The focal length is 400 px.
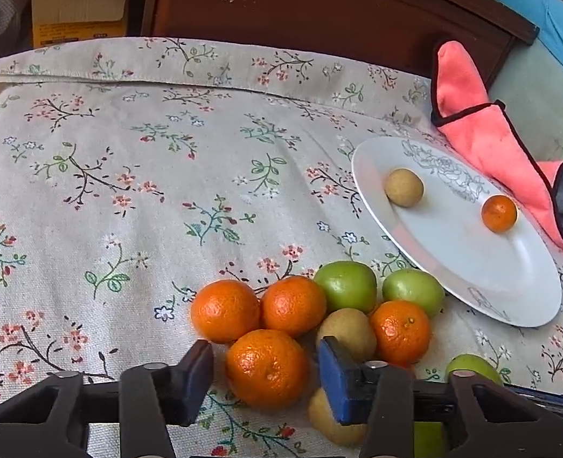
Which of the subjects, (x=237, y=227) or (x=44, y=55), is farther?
(x=44, y=55)

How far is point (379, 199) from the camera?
0.868 ft

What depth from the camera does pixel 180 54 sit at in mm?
328

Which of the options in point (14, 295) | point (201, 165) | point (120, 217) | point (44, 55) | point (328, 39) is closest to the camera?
point (14, 295)

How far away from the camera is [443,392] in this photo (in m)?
0.091

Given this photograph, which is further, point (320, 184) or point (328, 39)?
point (328, 39)

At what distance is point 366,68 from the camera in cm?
40.0

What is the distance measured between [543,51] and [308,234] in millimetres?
450

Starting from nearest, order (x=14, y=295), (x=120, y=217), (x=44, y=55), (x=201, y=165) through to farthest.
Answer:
(x=14, y=295)
(x=120, y=217)
(x=201, y=165)
(x=44, y=55)

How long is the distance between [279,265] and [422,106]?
1.092ft

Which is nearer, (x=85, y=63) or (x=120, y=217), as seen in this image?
(x=120, y=217)

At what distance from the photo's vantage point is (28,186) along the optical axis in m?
0.204

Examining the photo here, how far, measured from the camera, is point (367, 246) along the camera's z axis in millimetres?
250

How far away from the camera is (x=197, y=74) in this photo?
1.107 ft

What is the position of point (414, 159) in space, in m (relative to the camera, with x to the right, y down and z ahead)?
(0.118, -0.062, 0.342)

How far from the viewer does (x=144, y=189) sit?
231 mm

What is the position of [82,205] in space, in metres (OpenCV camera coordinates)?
(-0.113, -0.015, 0.209)

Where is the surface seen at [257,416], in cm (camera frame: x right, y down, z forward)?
(-1.0, 7.7, 15.3)

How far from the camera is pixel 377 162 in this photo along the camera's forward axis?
30.8 cm

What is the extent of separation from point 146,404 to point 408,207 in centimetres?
24.9

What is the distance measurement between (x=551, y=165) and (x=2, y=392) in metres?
0.530

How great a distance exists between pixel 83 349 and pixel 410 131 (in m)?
0.390

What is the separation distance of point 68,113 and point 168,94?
0.299 ft
